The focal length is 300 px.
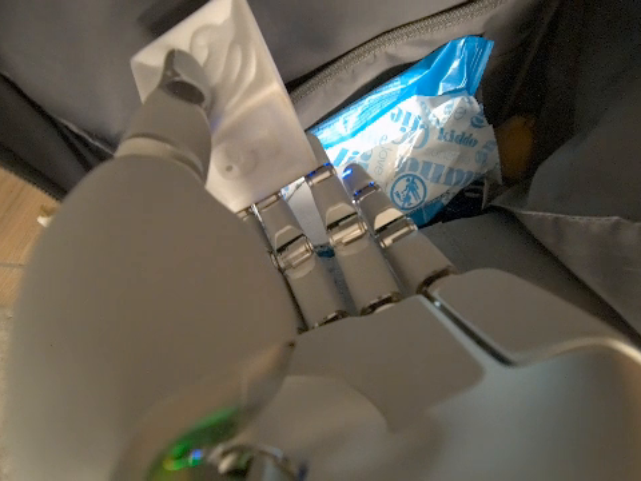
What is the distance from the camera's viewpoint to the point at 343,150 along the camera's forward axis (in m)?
0.227

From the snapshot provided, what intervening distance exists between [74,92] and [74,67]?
0.65 inches

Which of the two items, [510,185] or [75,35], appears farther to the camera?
[510,185]

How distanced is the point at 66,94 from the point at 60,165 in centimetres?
3.5

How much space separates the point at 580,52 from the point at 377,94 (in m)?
0.116

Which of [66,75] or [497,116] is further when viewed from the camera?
[497,116]

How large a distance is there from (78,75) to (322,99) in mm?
141

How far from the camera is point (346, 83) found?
0.203m

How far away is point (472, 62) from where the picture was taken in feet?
0.641

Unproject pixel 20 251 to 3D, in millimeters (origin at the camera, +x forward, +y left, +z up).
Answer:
(379, 419, -14)

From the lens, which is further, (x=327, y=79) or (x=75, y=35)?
(x=327, y=79)

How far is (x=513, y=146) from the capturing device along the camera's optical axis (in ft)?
0.871

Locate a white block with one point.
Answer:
(225, 114)

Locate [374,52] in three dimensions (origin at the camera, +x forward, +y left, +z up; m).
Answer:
(0.191, -0.033, 0.107)

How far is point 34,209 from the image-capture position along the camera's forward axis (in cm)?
31.1

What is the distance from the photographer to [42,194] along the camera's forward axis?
11.56 inches

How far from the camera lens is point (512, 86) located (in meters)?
0.235

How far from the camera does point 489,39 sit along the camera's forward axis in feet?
0.631
